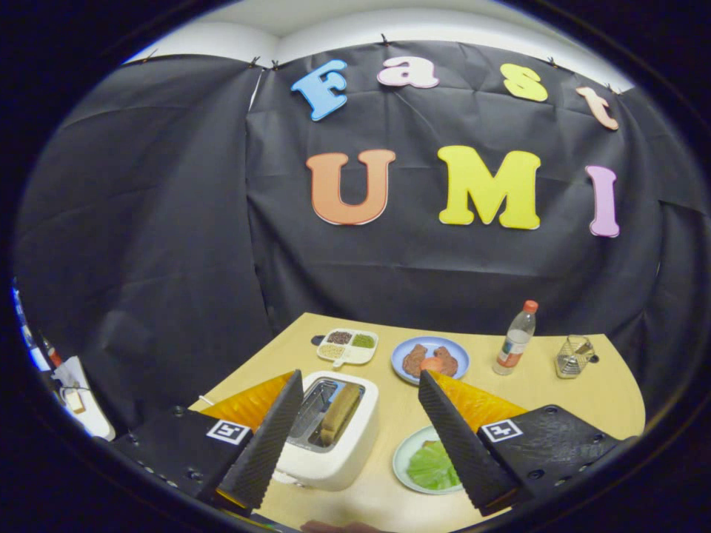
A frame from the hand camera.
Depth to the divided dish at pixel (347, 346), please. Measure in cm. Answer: About 63.1 cm from the camera.
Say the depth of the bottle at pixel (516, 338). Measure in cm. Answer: 41.9 cm or so.
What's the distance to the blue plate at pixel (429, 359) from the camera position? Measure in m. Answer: About 0.538 m from the camera.
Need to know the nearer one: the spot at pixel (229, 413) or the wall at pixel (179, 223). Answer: Looks like the spot at pixel (229, 413).
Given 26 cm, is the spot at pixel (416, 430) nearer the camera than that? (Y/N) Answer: N
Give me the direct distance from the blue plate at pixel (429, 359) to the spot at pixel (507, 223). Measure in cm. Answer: The distance is about 54.6 cm.
